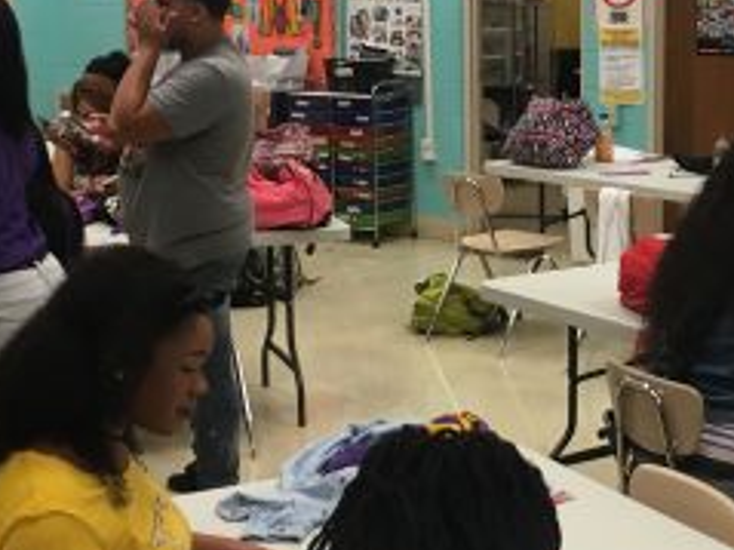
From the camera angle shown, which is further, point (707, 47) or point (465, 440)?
point (707, 47)

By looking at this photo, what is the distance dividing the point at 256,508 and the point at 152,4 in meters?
1.83

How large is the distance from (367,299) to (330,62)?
2.09 m

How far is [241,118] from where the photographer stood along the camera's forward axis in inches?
174

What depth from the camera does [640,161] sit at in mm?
7321

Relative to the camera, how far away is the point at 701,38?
29.0 feet

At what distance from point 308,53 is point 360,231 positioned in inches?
51.6

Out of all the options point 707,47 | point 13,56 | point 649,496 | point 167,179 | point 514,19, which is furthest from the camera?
point 514,19

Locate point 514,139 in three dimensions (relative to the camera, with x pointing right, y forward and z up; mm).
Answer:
(646, 7407, 591)

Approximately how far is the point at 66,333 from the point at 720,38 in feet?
23.4

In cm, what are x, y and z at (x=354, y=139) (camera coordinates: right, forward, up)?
(-7, 959, 76)

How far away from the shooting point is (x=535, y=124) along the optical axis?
24.2ft

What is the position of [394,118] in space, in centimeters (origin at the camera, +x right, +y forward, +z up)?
(16, 977, 90)

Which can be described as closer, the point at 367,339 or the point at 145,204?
the point at 145,204

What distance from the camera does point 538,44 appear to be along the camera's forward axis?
37.0 ft

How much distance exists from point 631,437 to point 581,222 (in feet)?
15.2

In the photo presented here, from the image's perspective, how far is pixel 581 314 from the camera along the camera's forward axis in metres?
4.40

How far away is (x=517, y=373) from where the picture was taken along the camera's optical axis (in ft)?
21.5

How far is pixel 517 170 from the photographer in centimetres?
738

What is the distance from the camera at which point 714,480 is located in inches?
141

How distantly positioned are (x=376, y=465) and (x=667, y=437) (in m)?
2.06

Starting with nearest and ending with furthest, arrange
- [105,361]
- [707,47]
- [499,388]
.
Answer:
1. [105,361]
2. [499,388]
3. [707,47]

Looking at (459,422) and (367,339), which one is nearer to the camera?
(459,422)
